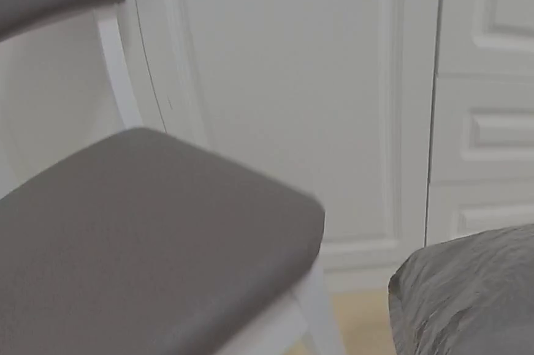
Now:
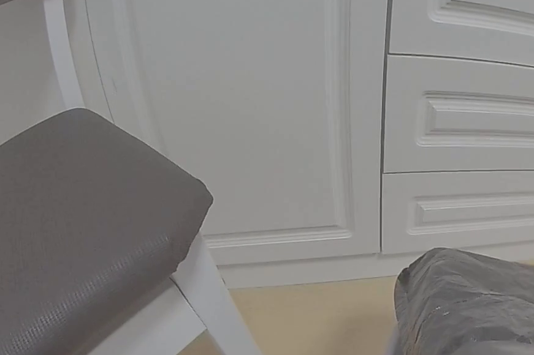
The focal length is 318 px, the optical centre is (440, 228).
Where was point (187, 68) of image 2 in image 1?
[246, 89]
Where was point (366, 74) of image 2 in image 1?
[417, 94]
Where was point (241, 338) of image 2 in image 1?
[333, 339]
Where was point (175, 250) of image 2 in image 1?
[310, 260]
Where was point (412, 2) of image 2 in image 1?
[458, 27]
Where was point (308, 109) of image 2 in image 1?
[362, 127]
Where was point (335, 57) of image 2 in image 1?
[388, 79]
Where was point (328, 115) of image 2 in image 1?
[380, 133]
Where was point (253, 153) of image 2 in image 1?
[308, 169]
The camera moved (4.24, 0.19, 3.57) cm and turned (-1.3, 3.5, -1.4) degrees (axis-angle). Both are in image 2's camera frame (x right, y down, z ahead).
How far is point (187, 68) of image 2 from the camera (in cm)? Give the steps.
Match in image 1: (246, 89)
Lens distortion: too large to triangulate
Depth ≈ 31.0 cm
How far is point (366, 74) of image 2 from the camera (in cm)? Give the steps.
Match in image 1: (417, 94)
Lens distortion: too large to triangulate
Depth ≈ 38.8 cm
